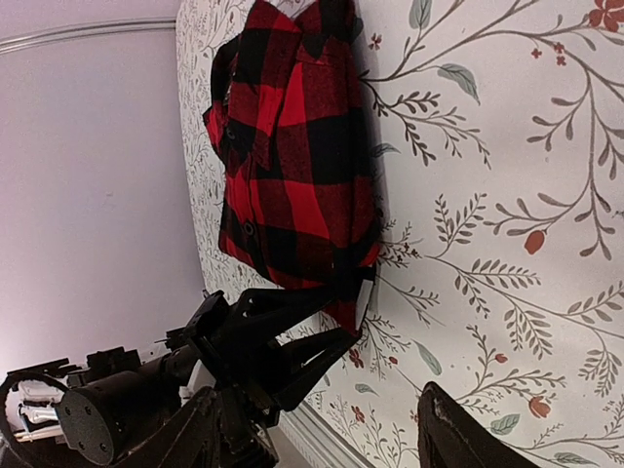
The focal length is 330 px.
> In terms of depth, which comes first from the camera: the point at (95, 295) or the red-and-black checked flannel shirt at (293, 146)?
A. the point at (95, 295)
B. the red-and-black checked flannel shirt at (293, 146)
B
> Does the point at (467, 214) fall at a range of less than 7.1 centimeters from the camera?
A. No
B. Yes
A
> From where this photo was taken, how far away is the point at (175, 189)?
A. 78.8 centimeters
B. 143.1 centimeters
A
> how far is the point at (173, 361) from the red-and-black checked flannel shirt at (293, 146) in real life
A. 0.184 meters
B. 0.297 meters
A
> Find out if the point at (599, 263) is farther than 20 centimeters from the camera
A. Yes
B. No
B
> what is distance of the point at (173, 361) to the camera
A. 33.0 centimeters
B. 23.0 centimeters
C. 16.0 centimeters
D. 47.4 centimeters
B
